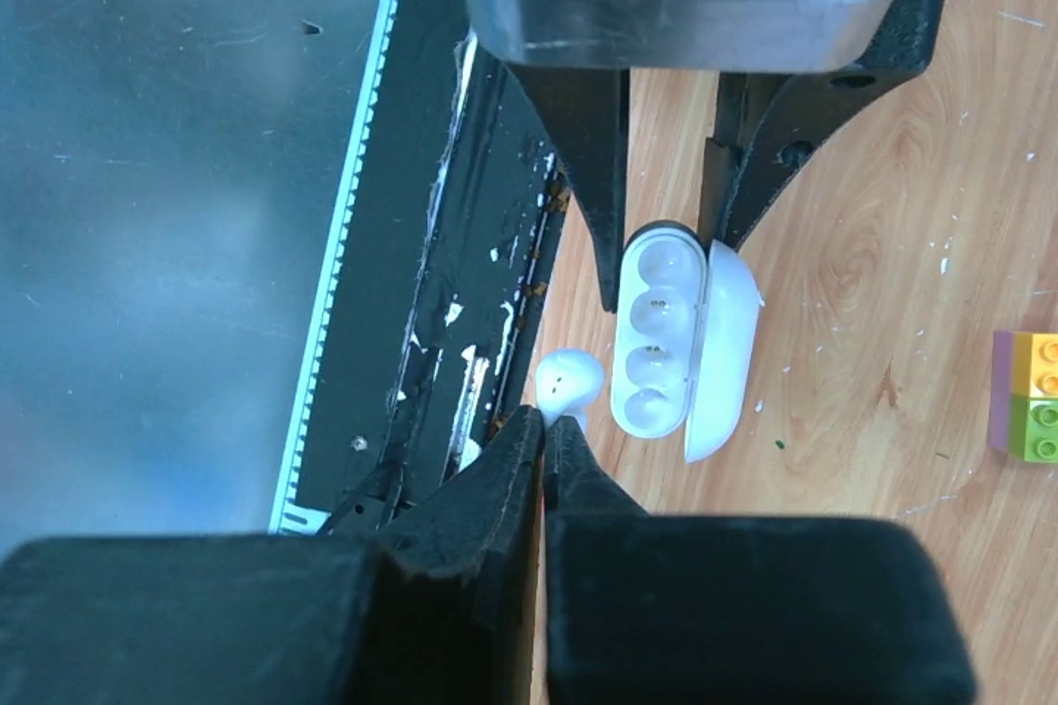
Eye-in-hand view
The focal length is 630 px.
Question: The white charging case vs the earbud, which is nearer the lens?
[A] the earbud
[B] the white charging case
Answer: A

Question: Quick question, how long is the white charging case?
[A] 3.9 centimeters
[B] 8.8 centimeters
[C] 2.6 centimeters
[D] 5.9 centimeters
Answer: D

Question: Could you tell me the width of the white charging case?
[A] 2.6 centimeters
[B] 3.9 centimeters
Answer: B

